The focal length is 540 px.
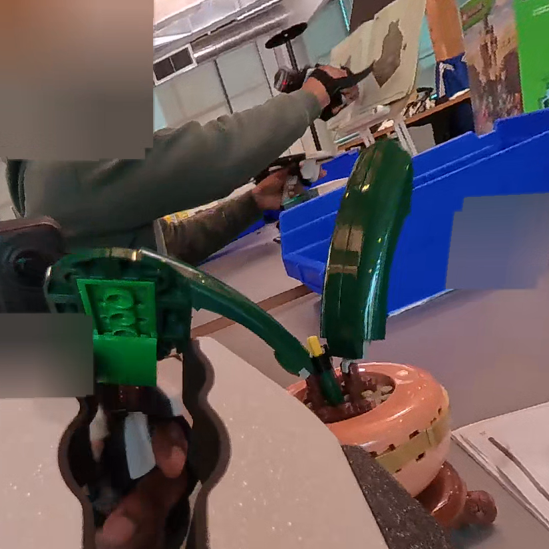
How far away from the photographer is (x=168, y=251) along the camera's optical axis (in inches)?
46.98

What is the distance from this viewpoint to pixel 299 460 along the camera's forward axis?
89 mm

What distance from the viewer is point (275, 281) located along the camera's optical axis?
2.798ft

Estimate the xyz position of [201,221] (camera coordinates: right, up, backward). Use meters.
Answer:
(-0.171, 0.101, -1.211)

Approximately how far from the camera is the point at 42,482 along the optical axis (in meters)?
0.073

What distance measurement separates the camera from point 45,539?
0.209ft

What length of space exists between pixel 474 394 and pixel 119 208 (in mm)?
760

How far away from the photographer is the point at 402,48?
3.873 ft

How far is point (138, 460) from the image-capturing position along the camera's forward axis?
19.5 centimetres

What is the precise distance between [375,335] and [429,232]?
32.7cm

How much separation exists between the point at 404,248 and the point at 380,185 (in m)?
0.307

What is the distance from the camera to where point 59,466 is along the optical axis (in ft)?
0.255

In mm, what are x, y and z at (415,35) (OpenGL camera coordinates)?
(218, 390, -1141)

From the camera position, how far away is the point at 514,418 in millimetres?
314

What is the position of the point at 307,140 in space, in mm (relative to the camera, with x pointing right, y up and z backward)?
(199, 1135, -5574)
